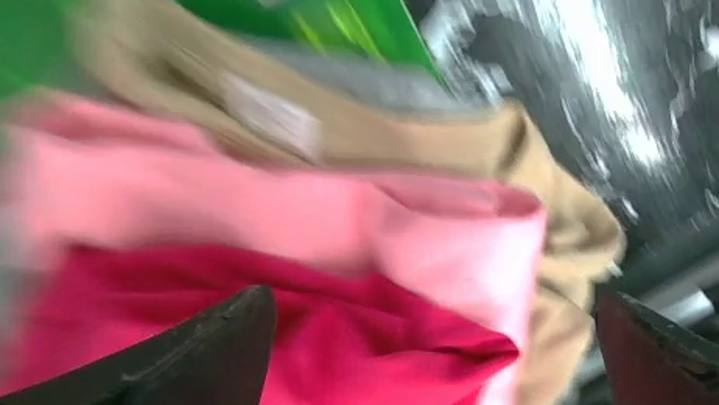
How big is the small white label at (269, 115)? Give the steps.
Real size ≈ 3.6 cm
Edges: (227, 94), (319, 140)
Size in pixels = √((319 - 227)² + (140 - 94)²) = 103 px
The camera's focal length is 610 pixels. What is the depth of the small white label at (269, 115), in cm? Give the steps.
Distance = focal length · real size / size in pixels = 610 · 3.6 / 103 = 21.3 cm
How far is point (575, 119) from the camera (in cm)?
28.5
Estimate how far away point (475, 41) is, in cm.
26.6
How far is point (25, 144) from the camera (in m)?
0.191
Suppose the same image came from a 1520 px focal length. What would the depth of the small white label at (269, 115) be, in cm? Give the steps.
Distance = focal length · real size / size in pixels = 1520 · 3.6 / 103 = 53.1 cm
